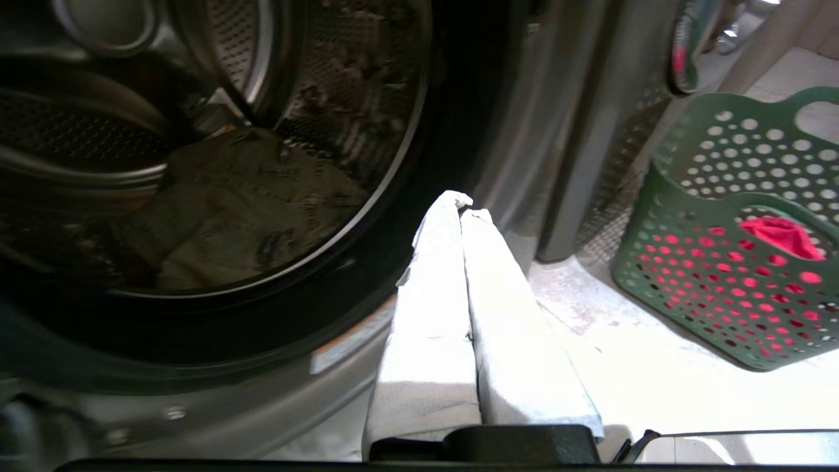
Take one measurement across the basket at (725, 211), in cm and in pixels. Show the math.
Actual span ≈ 44.3 cm
Endpoints: (725, 94), (725, 356)
Span in the image = 356 - 94 = 262 px
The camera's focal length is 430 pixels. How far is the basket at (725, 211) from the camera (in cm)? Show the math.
Distance = focal length · actual span / span in the image = 430 · 44.3 / 262 = 72.7 cm
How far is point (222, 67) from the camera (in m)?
0.702
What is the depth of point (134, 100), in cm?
62.0
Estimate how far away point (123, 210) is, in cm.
62.8
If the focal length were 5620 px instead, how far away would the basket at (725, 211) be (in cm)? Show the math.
Distance = focal length · actual span / span in the image = 5620 · 44.3 / 262 = 950.3 cm
